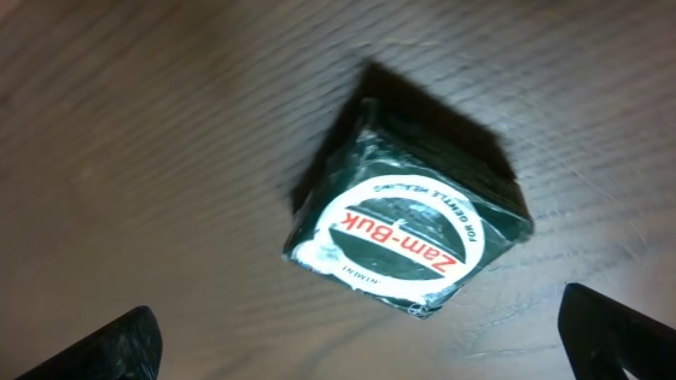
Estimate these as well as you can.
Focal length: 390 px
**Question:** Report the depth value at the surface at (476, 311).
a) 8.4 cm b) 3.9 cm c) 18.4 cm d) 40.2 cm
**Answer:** c)

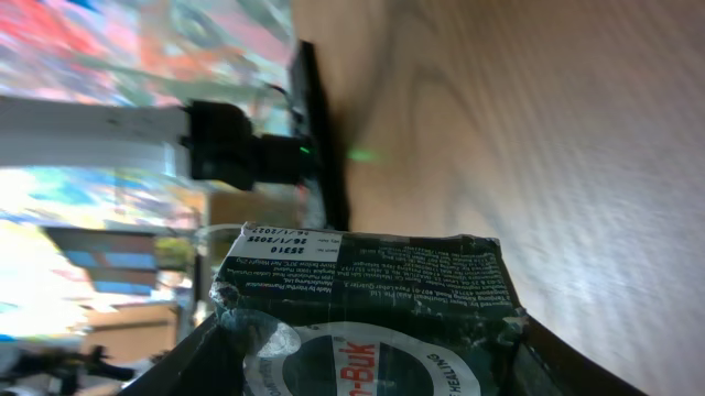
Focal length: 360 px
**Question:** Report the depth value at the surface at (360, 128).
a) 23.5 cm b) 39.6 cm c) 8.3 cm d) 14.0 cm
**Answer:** b)

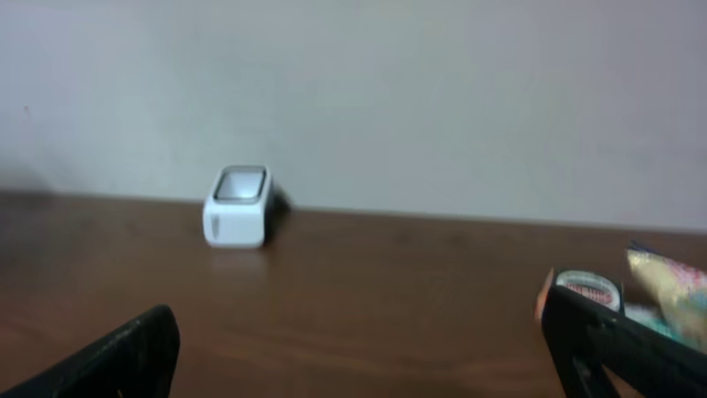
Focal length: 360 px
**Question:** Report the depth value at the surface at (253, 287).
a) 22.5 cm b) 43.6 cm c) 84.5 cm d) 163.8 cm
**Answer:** b)

